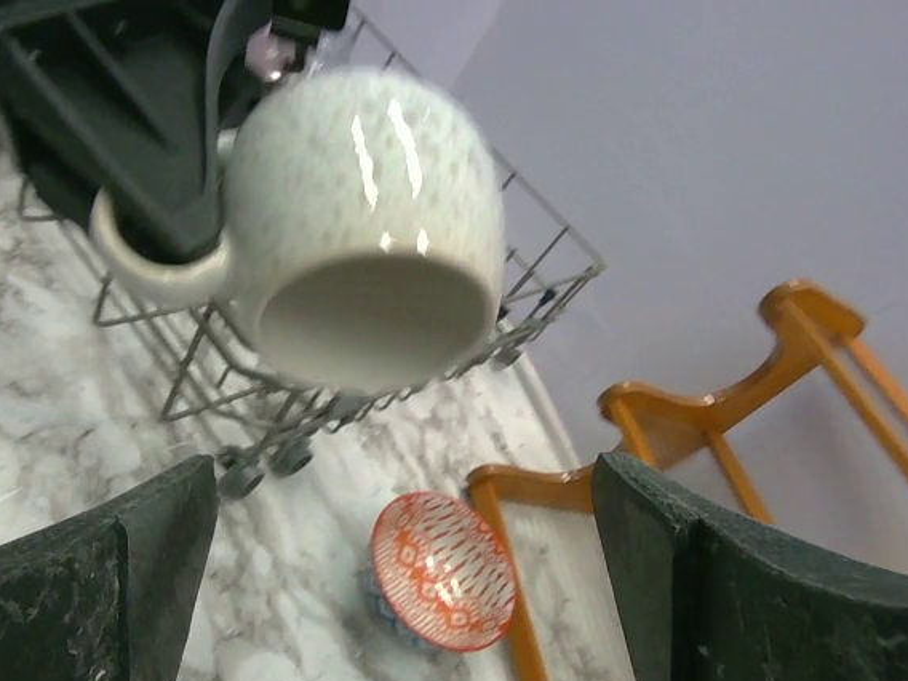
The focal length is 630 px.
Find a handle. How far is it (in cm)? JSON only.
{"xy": [184, 286], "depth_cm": 18.4}
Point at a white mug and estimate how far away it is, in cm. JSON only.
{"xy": [355, 262], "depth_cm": 17.2}
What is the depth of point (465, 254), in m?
0.180
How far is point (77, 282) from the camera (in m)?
0.490
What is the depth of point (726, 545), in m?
0.087
